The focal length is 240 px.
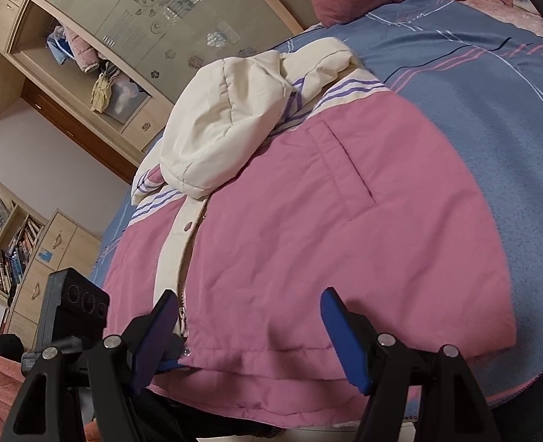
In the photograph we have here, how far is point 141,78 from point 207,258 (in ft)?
4.086

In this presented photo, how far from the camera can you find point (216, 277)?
219 mm

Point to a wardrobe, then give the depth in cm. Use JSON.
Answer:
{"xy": [105, 52], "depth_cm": 81.0}

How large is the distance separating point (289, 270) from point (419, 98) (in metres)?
0.229

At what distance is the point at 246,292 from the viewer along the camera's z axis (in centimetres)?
18.9

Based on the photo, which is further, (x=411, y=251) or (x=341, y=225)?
(x=341, y=225)

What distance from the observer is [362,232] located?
6.06 inches

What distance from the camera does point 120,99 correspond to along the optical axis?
1134 millimetres

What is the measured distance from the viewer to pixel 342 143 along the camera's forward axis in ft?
0.701

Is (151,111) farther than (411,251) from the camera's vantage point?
Yes

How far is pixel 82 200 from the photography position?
1.764 metres

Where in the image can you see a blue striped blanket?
(490, 104)

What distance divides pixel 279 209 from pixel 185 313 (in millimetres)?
140

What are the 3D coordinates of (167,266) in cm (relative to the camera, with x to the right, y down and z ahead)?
(-12.7, 5.5, 27.4)

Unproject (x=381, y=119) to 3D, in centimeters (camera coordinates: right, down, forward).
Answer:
(10.7, -9.7, 20.0)

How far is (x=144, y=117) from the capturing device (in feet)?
4.053

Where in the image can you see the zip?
[182, 308]

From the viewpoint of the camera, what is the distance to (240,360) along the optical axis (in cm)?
15.6

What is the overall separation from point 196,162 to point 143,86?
113.5cm

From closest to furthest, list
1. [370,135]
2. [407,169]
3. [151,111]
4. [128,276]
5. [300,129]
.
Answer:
[407,169] < [370,135] < [300,129] < [128,276] < [151,111]
